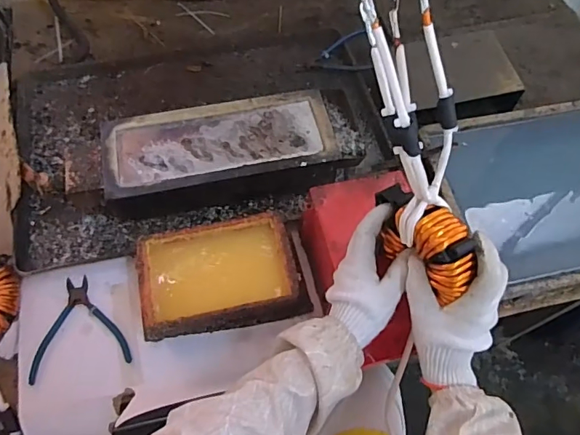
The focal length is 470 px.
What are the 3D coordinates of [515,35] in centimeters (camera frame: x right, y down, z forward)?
(45.8, -36.9, 94.5)

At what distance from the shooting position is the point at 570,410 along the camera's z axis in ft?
4.396

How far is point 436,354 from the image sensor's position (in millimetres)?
472

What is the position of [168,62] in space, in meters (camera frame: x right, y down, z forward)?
(-0.228, -0.292, 0.878)

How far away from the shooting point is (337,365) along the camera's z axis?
0.460 metres

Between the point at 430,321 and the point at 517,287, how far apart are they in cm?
22.4

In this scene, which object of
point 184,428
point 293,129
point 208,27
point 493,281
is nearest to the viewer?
point 184,428

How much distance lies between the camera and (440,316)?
459 mm

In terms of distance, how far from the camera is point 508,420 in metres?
0.467

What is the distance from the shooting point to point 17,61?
88.9 centimetres

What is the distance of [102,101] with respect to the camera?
2.721ft

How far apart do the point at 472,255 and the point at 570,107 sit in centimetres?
48.9

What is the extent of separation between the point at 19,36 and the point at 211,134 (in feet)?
1.689

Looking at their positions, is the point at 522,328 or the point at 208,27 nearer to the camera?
the point at 208,27

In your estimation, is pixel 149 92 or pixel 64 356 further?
pixel 149 92

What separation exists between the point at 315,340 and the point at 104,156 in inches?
16.51

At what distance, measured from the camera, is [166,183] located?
65.2 cm

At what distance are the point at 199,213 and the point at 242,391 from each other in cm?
35.1

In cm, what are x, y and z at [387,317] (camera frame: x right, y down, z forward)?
(10.2, 10.5, 48.8)

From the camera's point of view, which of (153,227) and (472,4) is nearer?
(153,227)

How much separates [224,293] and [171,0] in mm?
671

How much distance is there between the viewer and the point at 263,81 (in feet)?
2.820

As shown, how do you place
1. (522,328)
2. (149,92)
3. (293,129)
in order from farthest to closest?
(522,328), (149,92), (293,129)
